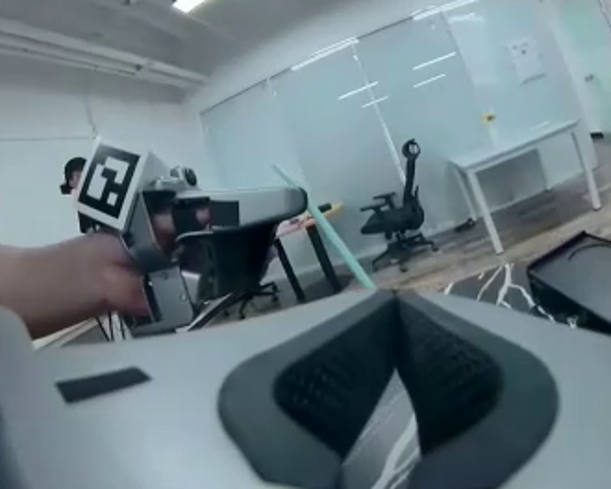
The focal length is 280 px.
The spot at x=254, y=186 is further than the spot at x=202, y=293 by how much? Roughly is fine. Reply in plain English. It's 11 ft deeper.
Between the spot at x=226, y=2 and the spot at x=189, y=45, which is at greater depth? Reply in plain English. It would be the spot at x=189, y=45.
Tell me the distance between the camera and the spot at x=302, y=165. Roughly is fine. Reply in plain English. Depth: 11 ft.
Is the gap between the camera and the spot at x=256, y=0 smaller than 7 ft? no
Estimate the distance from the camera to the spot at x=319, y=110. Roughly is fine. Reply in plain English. About 10 ft.
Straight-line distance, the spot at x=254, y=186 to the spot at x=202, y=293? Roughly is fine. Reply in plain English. Looks like 11 ft.
